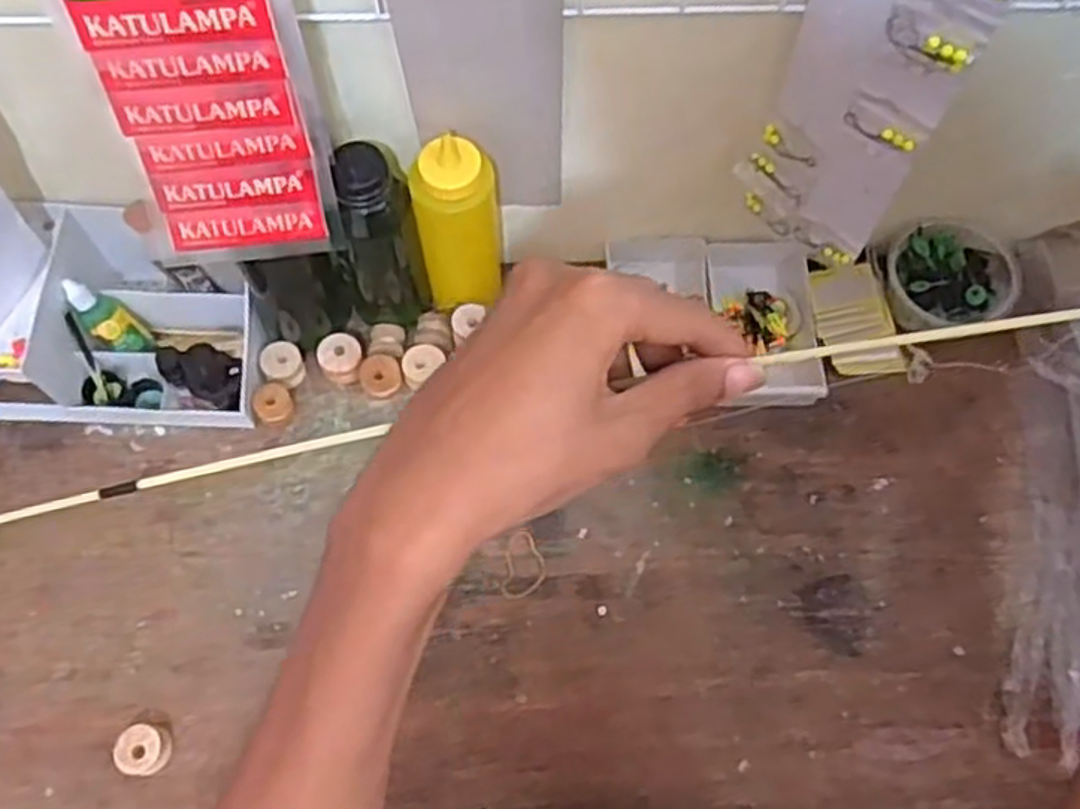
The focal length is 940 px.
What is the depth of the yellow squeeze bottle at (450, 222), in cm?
68.5
